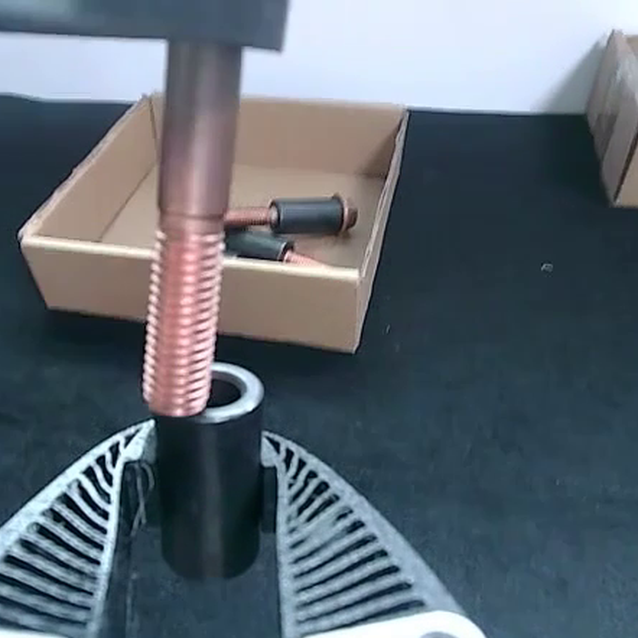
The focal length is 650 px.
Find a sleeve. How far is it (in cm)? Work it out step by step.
Position in the image: (212, 498)
Opposite edges: (156, 471), (263, 471)
Size in the image = 263 - 156 = 107 px
Actual size ≈ 1.9 cm
Distance = focal length * actual size / size in the image = 650 * 1.9 / 107 = 11.5 cm
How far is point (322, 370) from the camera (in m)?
0.276
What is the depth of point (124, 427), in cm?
26.5
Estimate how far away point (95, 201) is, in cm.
35.6
